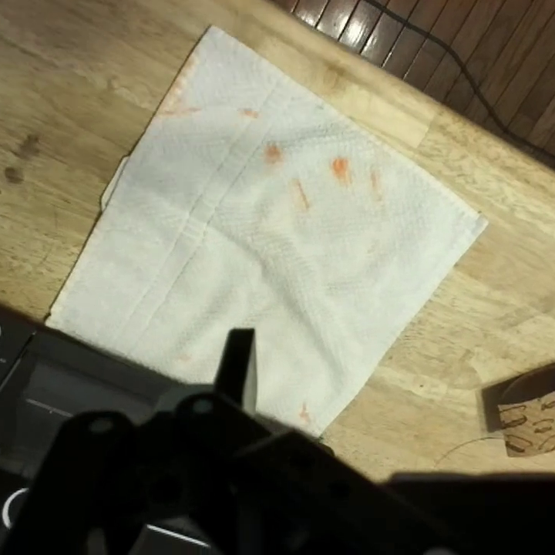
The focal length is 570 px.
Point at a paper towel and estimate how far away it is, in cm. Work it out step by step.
Pixel: (277, 230)
Endpoints: (120, 168), (388, 346)
Span in pixels = √((388 - 120)² + (346 - 168)²) = 322 px
True span ≈ 27.9 cm
Depth = focal length · true span / span in pixels = 570 · 27.9 / 322 = 49.4 cm
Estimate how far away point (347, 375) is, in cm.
53.5
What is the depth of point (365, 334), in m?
0.52
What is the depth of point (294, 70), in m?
0.42
